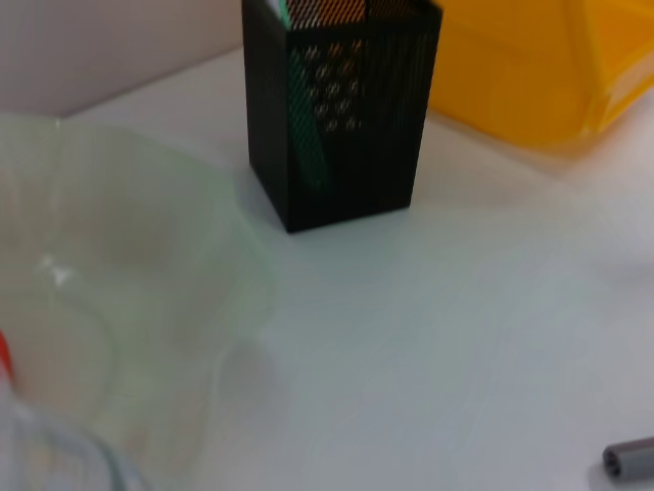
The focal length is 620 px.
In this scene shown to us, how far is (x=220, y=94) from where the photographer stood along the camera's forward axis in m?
0.409

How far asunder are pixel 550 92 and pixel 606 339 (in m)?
0.139

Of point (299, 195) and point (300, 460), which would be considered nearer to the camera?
point (300, 460)

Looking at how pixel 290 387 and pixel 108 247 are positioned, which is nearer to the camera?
pixel 290 387

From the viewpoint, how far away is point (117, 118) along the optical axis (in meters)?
0.383

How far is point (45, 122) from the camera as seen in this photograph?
28.7cm

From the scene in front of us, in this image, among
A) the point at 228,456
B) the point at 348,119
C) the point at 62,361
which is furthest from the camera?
the point at 348,119

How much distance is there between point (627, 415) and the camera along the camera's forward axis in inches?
9.58

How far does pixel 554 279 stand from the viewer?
0.297 meters

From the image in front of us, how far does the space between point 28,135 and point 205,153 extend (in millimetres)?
100

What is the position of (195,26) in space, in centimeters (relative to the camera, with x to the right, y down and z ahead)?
(-8.4, -14.9, 42.2)

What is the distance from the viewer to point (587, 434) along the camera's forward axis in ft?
0.777

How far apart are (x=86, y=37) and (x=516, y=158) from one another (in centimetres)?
26.1

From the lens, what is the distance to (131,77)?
0.401 meters

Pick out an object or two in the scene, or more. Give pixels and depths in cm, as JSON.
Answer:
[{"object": "pen holder", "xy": [342, 123], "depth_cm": 28.0}, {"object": "yellow bin", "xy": [532, 73], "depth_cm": 33.8}]

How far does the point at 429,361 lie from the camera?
258mm

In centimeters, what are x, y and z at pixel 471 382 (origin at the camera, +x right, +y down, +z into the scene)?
(6.1, 5.4, 25.2)

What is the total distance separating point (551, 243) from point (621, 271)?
3.4 centimetres
